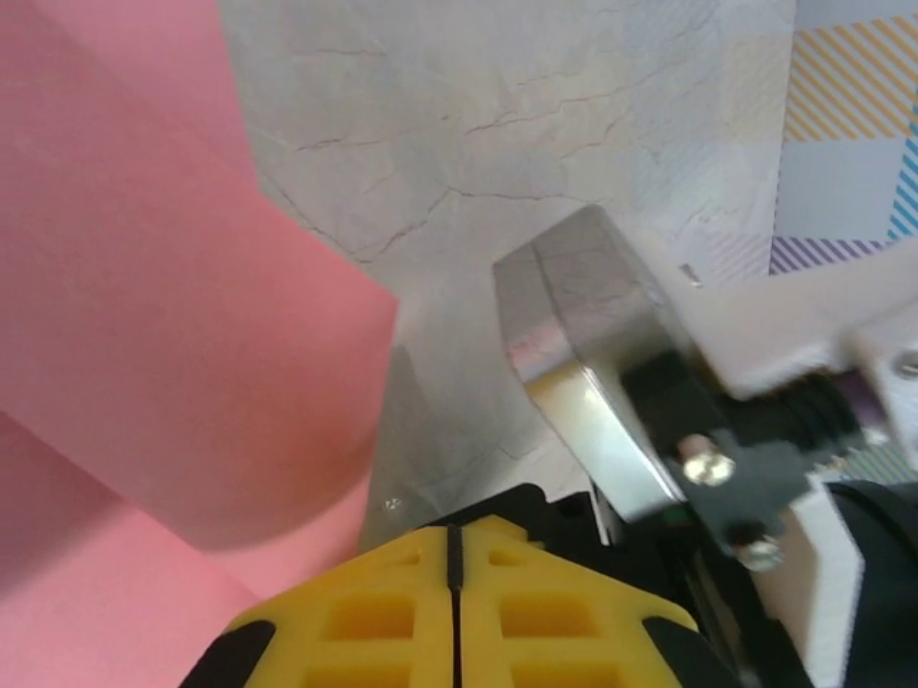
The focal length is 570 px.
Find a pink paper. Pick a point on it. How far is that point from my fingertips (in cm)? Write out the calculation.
Where the fingertips would meet: pixel (455, 558), depth ≈ 9.3 cm
Pink paper: pixel (195, 351), depth ≈ 10.1 cm
Ahead = object depth − fingertip depth = 10.1 − 9.3 = 0.8 cm
Right of the fingertips ≈ -4.7 cm
Down from the fingertips ≈ -3.4 cm
Straight-line distance = √(ahead² + right² + down²) = √(0.8² + (-4.7)² + (-3.4)²) = 5.9 cm
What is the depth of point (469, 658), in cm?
5.7
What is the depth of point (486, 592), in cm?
6.9
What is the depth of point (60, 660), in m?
0.093
